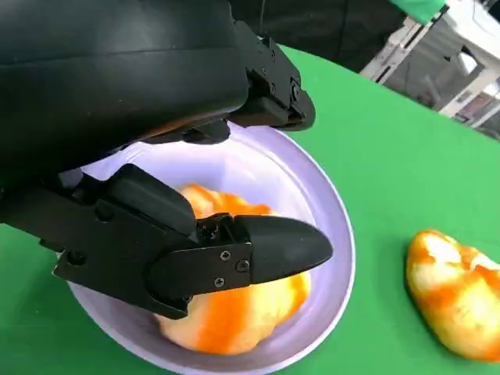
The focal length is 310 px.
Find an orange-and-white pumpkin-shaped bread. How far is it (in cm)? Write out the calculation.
Pixel: (454, 280)
Opposite edges: (453, 238), (453, 351)
Size in the image = 351 − 238 = 113 px
Real size ≈ 9.0 cm
Depth = focal length × real size / size in the image = 310 × 9.0 / 113 = 24.7 cm
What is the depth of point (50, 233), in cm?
7.6
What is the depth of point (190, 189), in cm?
19.4
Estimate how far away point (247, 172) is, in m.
0.255
